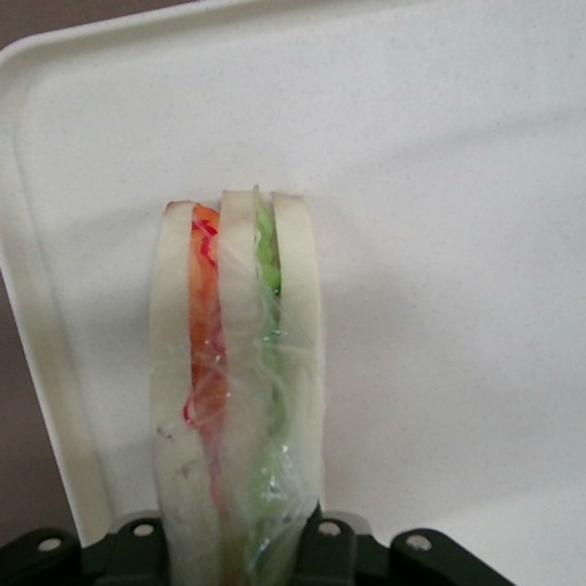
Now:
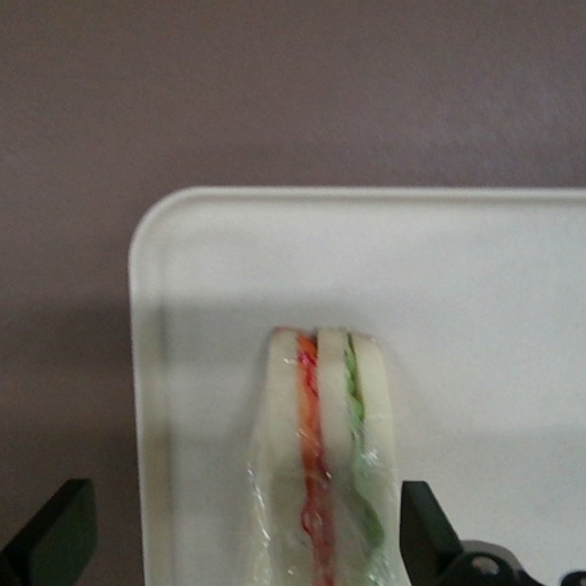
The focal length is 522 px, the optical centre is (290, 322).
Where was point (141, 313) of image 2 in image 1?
[2, 226]
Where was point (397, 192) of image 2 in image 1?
[281, 1]
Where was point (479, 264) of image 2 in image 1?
[400, 76]
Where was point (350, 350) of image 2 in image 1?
[266, 213]
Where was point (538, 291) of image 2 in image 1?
[479, 97]
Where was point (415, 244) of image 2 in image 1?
[316, 66]
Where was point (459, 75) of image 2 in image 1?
out of view
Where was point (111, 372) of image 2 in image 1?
out of view
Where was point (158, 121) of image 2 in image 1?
out of view
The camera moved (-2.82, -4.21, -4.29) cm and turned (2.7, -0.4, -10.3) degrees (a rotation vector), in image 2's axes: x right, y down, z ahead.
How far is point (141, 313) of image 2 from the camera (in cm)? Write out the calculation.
Match in image 1: (2, 226)
Lens distortion: small
Without the rotation = (2, 226) rotated by (-2.7, 0.4, 10.3) degrees = (29, 203)
Disparity in x = 29 - 141 = -112 px
Pixels from centre = 29 - 290 = -261 px
Depth = (focal length * move right - pixels from centre * move ahead) / disparity = (522 * (-2.82) - (-261) * (-4.29)) / (-112) = (-1472.04 - 1119.69) / (-112) = -2591.73 / (-112) = 23.1 cm
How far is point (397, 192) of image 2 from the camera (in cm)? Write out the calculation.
Match in image 1: (281, 1)
Lens distortion: small
Without the rotation = (281, 1) rotated by (-2.7, 0.4, 10.3) degrees = (339, 38)
Disparity in y = 38 - 192 = -154 px
Pixels from centre = 38 - 322 = -284 px
Depth = (focal length * move down - pixels from centre * move ahead) / disparity = (522 * (-4.21) - (-284) * (-4.29)) / (-154) = (-2197.62 - 1218.36) / (-154) = -3415.98 / (-154) = 22.2 cm
